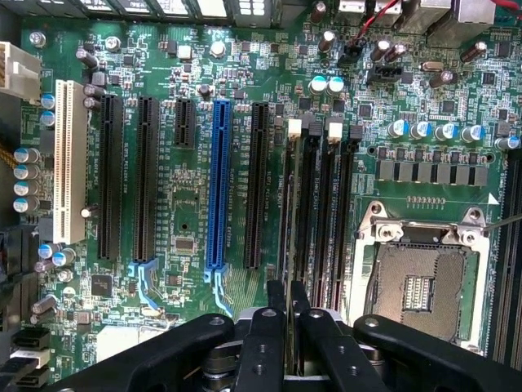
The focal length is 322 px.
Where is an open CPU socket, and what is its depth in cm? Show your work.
Pixel: (420, 282)
Endpoints: (351, 268), (485, 280)
Apparent size = √((485 − 351)² + (280 − 268)²) = 135 px
True size ≈ 7.7 cm
Depth = focal length × true size / apparent size = 322 × 7.7 / 135 = 18.4 cm
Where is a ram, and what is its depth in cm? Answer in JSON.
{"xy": [293, 214], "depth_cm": 17.9}
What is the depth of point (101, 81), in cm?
17.6
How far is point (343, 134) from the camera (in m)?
0.176
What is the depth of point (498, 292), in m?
0.182
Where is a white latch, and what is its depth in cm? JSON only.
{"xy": [294, 126], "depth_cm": 16.0}
